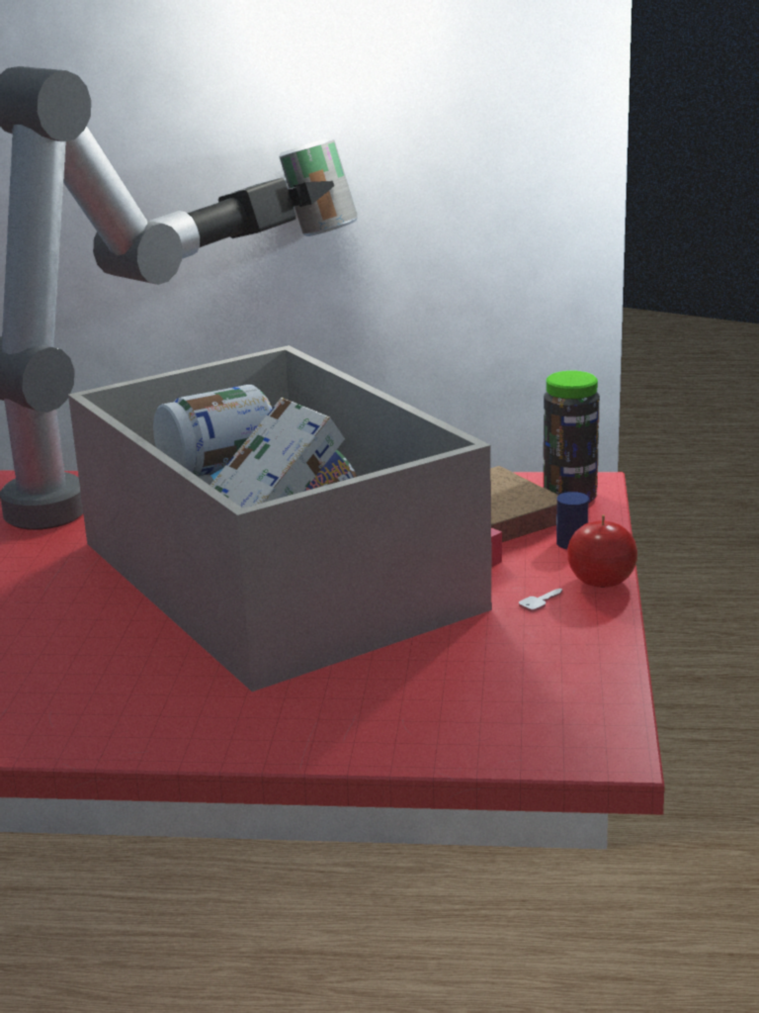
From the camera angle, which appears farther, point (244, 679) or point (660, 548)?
point (660, 548)

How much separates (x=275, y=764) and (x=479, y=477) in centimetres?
33.8

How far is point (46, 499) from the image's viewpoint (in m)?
1.651

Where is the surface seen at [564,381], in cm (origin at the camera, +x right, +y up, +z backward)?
(19.9, 13.4, -162.0)

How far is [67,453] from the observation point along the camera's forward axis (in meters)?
2.161

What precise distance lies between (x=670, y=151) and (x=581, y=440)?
3.353 meters

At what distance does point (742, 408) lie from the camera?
13.463 ft

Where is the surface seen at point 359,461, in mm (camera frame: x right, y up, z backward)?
(-21, 47, -1584)

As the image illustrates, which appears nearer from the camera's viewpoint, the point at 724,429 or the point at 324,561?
the point at 324,561

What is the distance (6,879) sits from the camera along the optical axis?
2330mm

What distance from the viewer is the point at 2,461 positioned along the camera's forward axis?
85.67 inches

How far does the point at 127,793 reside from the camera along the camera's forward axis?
1.228 meters

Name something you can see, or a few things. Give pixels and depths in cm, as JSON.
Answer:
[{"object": "box", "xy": [279, 455], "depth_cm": 135.9}, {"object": "jar", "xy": [209, 426], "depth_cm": 144.5}]

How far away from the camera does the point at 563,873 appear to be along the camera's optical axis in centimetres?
229.5

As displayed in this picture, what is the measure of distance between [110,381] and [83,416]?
1.934 feet

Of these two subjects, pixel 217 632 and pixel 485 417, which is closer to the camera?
pixel 217 632

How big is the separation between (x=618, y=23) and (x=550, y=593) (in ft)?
2.580

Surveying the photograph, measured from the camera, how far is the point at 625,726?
1252 mm
